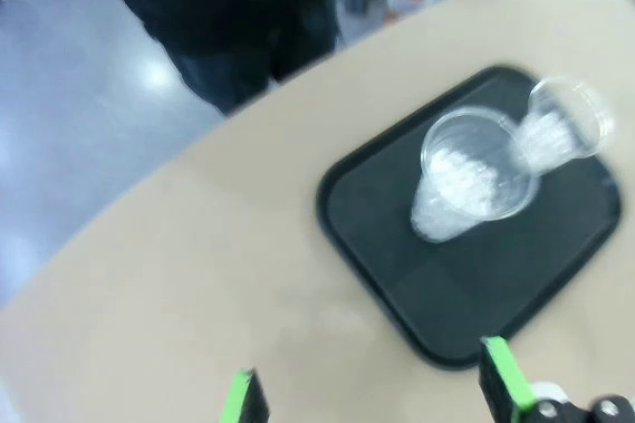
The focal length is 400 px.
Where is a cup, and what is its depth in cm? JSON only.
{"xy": [477, 180], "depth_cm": 32.1}
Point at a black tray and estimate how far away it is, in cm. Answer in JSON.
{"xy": [472, 286], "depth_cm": 42.6}
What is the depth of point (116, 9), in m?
1.541
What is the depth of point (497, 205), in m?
0.299
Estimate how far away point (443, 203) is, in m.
0.304
